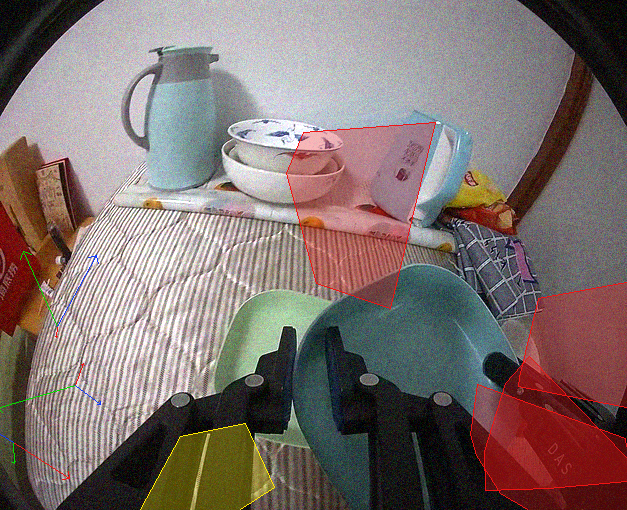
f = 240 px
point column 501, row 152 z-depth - 0.419 metres
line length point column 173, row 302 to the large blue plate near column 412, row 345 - 0.241 metres
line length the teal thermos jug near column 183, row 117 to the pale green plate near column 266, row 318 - 0.305 metres
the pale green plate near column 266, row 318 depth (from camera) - 0.237 metres
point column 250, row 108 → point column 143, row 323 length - 0.402 metres
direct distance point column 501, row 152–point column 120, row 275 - 0.826 metres
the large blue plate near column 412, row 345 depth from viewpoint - 0.140 metres
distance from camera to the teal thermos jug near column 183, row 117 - 0.260 metres
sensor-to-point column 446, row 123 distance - 0.272 metres
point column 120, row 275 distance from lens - 0.237 metres
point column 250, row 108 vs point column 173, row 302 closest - point column 173, row 302
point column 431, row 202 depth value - 0.328 metres
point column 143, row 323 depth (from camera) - 0.214 metres
